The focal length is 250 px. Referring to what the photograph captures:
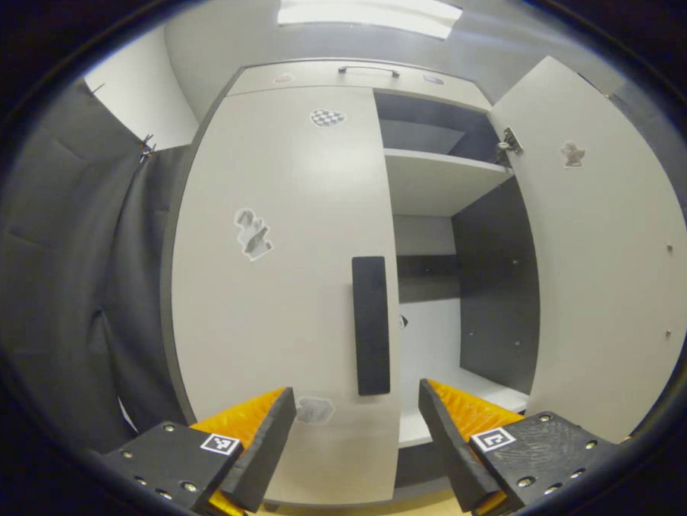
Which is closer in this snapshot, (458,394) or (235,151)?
(458,394)

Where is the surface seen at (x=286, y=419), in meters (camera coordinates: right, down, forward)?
(-0.036, 0.110, 0.115)

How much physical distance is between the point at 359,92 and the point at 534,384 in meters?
0.655

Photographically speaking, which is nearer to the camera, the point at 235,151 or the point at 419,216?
the point at 235,151

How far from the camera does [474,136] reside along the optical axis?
43.3 cm

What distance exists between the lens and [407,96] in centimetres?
35.1

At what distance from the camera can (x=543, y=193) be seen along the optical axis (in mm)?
278

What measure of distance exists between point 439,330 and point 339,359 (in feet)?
1.409

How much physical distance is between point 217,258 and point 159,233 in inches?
24.06

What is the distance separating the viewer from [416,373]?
53.4 centimetres

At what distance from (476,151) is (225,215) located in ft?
1.705

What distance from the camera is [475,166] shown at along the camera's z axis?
1.128 feet

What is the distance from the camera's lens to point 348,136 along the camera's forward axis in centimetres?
29.5

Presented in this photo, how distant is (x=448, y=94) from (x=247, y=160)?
0.413 m

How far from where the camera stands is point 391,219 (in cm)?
26.7

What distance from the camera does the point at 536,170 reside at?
28.1 centimetres

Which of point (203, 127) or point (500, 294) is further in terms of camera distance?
point (500, 294)

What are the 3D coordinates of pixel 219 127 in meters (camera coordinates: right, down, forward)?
(-0.193, -0.232, 0.291)

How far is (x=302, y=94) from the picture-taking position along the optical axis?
318mm

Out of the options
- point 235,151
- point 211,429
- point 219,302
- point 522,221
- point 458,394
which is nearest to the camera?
point 211,429

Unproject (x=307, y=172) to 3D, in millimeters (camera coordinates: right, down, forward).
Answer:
(-44, -117, 275)

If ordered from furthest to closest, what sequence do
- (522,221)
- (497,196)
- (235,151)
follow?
(497,196) > (522,221) > (235,151)

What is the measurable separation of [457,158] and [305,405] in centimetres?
45.2
